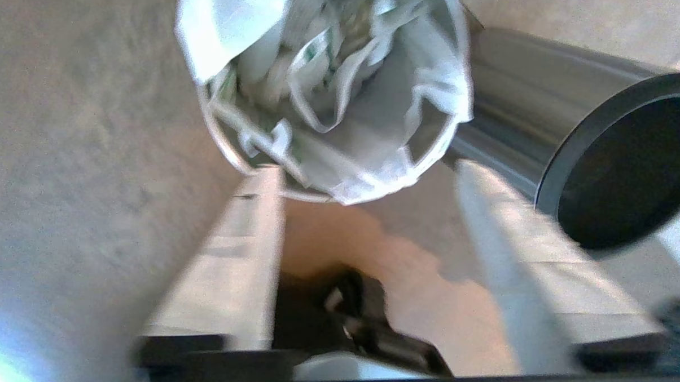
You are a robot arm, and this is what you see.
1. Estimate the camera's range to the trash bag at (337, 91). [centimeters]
Approximately 31.0 centimeters.
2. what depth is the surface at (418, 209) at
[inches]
Approximately 28.3 inches.
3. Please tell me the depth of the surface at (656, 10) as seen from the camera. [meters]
Approximately 0.636 meters.
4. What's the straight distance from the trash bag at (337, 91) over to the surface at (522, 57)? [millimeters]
Approximately 273 millimeters.
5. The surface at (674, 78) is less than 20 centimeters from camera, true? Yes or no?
No.
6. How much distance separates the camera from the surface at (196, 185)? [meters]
Approximately 0.606 meters.
